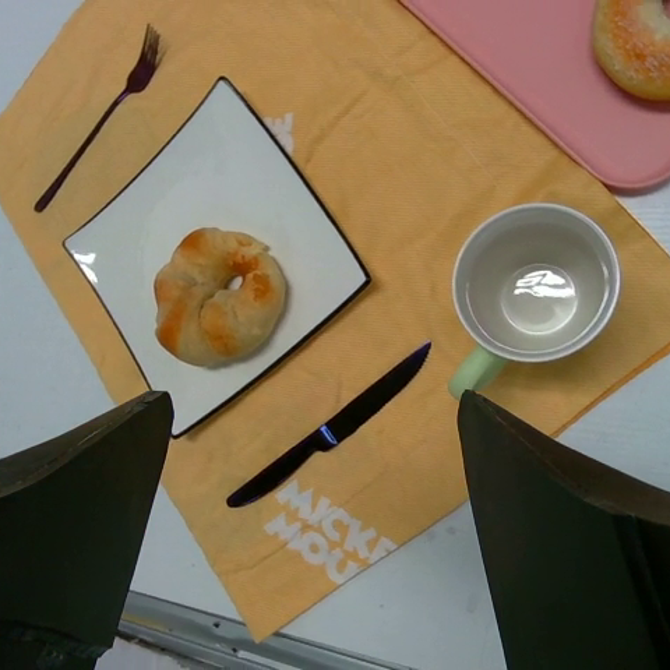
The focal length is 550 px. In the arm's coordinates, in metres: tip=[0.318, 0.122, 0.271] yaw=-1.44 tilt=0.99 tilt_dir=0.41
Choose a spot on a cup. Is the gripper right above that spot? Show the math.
Cup: pixel (536, 282)
Spot straight below the gripper: (446, 387)
Offset right in the picture ≈ 0.046 m
Offset up in the picture ≈ 0.069 m
Picture right, in the arm's axes = (cos(yaw), sin(yaw)) = (cos(-1.44), sin(-1.44)) = (0.130, -0.991)
Picture up, in the arm's axes = (-sin(yaw), cos(yaw)) = (0.991, 0.130)
Move = offset right × picture right + offset up × picture up = 0.046 × (0.130, -0.991) + 0.069 × (0.991, 0.130) = (0.074, -0.037) m
New position = tip + move = (0.318, 0.122) + (0.074, -0.037) = (0.392, 0.085) m
Length of the move = √(0.074² + (-0.037)²) = 0.083 m
Lined up (within 0.02 m)? 0.083 ≥ 0.02, so no
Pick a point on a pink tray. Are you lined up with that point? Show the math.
Pink tray: pixel (526, 45)
Spot straight below the gripper: (446, 387)
Offset right in the picture ≈ 0.043 m
Offset up in the picture ≈ 0.234 m
Picture right, in the arm's axes = (cos(yaw), sin(yaw)) = (cos(-1.44), sin(-1.44)) = (0.130, -0.991)
Picture up, in the arm's axes = (-sin(yaw), cos(yaw)) = (0.991, 0.130)
Move = offset right × picture right + offset up × picture up = 0.043 × (0.130, -0.991) + 0.234 × (0.991, 0.130) = (0.237, -0.012) m
New position = tip + move = (0.318, 0.122) + (0.237, -0.012) = (0.555, 0.110) m
Length of the move = √(0.237² + (-0.012)²) = 0.237 m
Lined up (within 0.02 m)? 0.237 ≥ 0.02, so no
